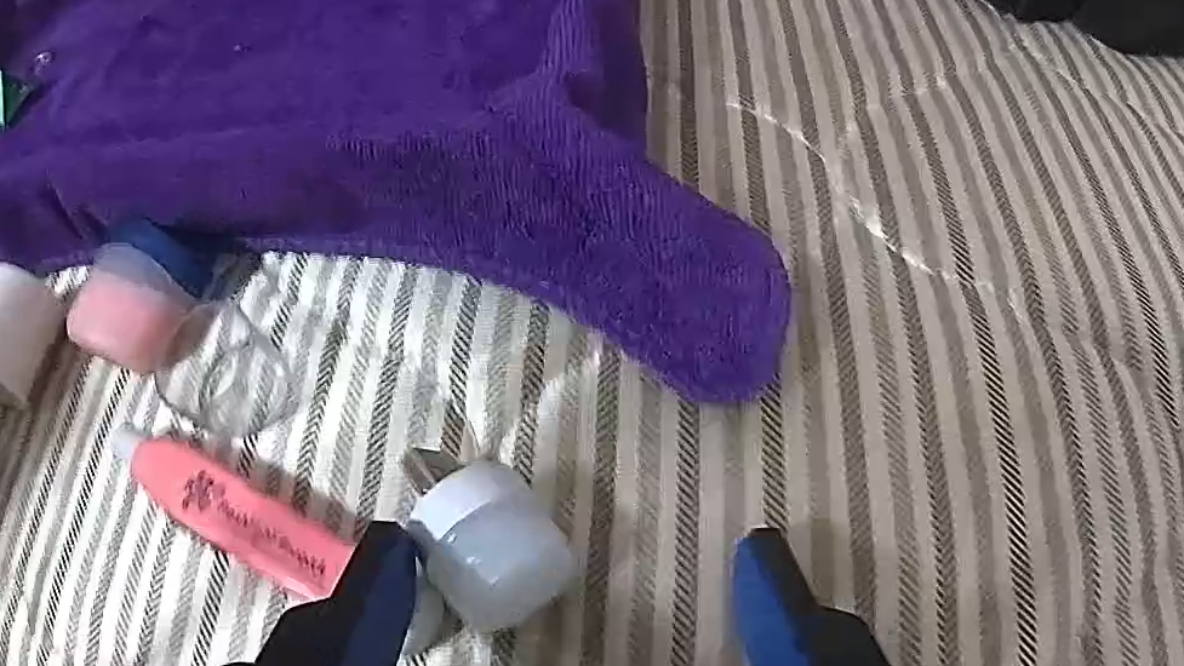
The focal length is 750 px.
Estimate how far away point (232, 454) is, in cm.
16.0
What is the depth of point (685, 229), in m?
0.139
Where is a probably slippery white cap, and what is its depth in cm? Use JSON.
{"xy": [499, 541], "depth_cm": 12.1}
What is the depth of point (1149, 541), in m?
0.119
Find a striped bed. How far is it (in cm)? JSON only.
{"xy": [1103, 378], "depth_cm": 13.9}
